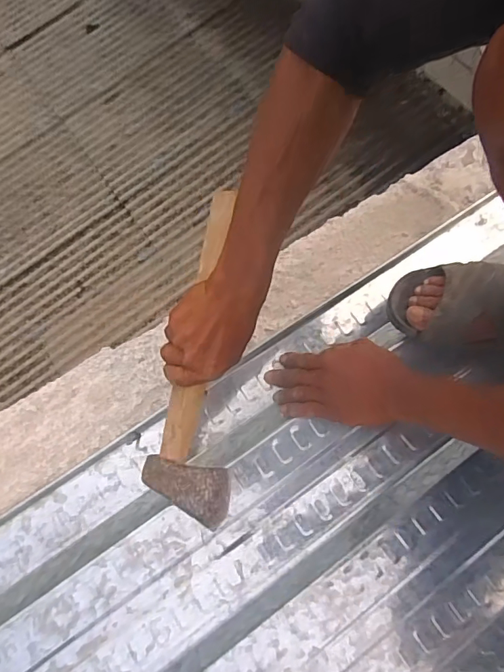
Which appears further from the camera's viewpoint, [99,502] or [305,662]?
[99,502]

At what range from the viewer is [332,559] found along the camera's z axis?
0.548 meters

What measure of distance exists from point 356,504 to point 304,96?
0.415m

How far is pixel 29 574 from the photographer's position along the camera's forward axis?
54.6 centimetres

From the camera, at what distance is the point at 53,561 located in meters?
0.550

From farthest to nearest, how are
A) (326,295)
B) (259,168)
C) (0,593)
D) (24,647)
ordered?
(326,295)
(0,593)
(24,647)
(259,168)

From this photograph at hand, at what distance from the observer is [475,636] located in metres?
0.522

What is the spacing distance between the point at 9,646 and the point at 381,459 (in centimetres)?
43.7

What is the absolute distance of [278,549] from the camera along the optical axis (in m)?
0.520

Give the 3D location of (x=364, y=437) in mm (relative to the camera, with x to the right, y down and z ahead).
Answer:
(131, 119, 563)

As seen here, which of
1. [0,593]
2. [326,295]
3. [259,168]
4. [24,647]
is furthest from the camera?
[326,295]

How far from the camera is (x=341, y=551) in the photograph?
551 mm

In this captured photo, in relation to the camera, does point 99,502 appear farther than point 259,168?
Yes

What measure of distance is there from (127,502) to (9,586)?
15.4 centimetres

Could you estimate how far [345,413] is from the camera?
543 mm

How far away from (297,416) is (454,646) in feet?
0.971

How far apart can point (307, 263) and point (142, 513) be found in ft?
1.294

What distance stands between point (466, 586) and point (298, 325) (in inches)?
14.31

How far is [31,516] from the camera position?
0.566m

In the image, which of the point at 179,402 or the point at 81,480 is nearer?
the point at 179,402

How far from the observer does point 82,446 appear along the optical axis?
1.966ft

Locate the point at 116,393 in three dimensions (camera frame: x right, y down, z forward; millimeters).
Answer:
(-176, 74, 624)

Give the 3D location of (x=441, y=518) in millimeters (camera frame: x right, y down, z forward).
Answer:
(226, 218, 575)
